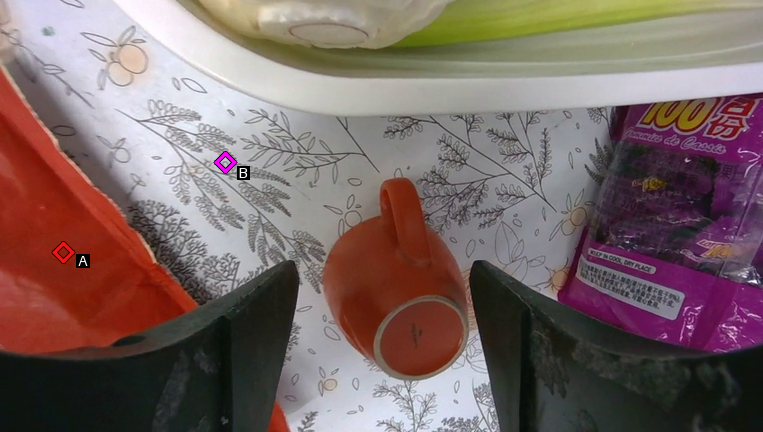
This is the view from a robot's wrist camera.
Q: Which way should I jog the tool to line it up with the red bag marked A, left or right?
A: Left
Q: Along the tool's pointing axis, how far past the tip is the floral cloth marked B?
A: 0.041 metres
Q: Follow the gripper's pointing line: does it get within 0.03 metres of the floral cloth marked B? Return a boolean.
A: False
